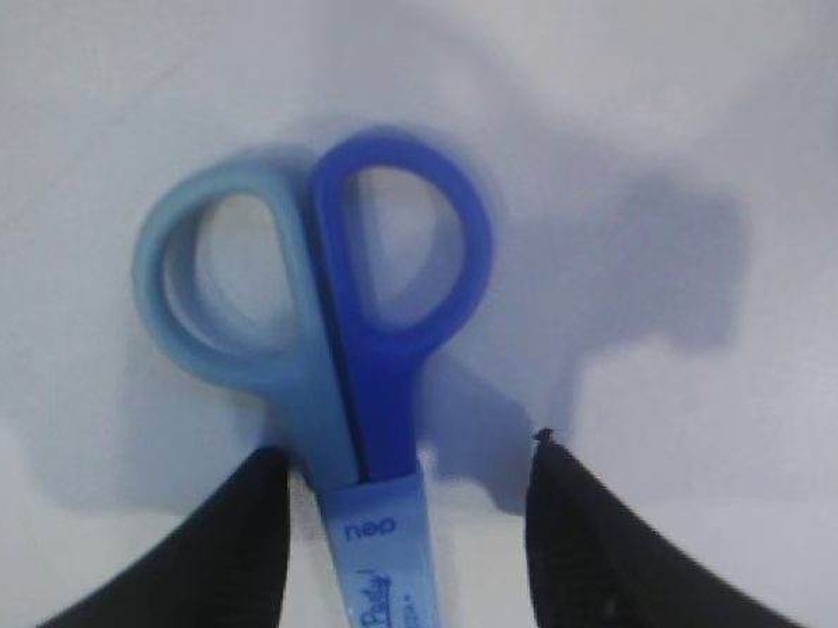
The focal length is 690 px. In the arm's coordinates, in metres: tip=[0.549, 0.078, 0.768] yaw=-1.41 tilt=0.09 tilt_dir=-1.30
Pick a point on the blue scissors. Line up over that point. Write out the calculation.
Blue scissors: at (353, 380)
Where the gripper would land: (407, 495)
Offset right in the picture: about -0.008 m
Offset up in the picture: about 0.025 m
Picture right, in the arm's axes = (cos(yaw), sin(yaw)) = (cos(-1.41), sin(-1.41)) = (0.160, -0.987)
Picture up, in the arm's axes = (-sin(yaw), cos(yaw)) = (0.987, 0.160)
Move = offset right * picture right + offset up * picture up = -0.008 * (0.160, -0.987) + 0.025 * (0.987, 0.160) = (0.023, 0.012) m
Goal = tip + move = (0.549, 0.078) + (0.023, 0.012) = (0.572, 0.090) m
Length of the move = sqrt(0.023^2 + 0.012^2) = 0.026 m
Lined up to begin with (within 0.02 m)? 0.026 >= 0.02, so no
